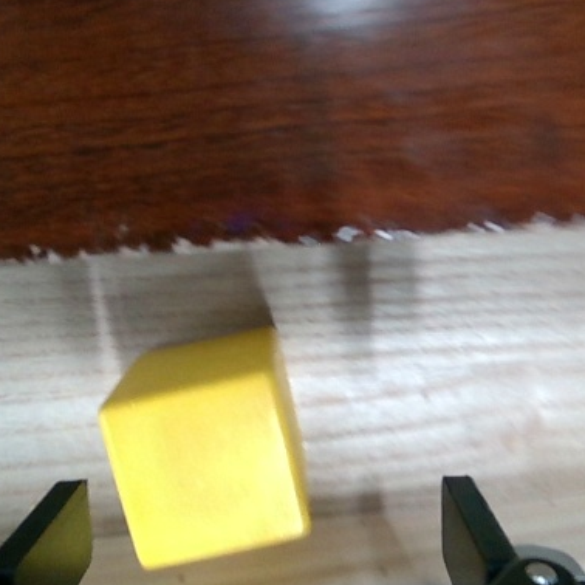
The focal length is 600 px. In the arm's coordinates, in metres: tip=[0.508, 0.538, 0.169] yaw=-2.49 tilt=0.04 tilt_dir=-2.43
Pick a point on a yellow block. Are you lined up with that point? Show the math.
Yellow block: at (208, 446)
Spot straight below the gripper: (266, 488)
Offset right in the picture ≈ -0.015 m
Offset up in the picture ≈ 0.013 m
Picture right, in the arm's axes = (cos(yaw), sin(yaw)) = (cos(-2.49), sin(-2.49)) = (-0.795, -0.606)
Picture up, in the arm's axes = (-sin(yaw), cos(yaw)) = (0.606, -0.795)
Move = offset right * picture right + offset up * picture up = -0.015 * (-0.795, -0.606) + 0.013 * (0.606, -0.795) = (0.020, -0.001) m
Goal = tip + move = (0.508, 0.538) + (0.020, -0.001) = (0.528, 0.537) m
Length of the move = sqrt(0.020^2 + (-0.001)^2) = 0.02002 m
Lined up (within 0.02 m)? 0.02002 >= 0.02, so no
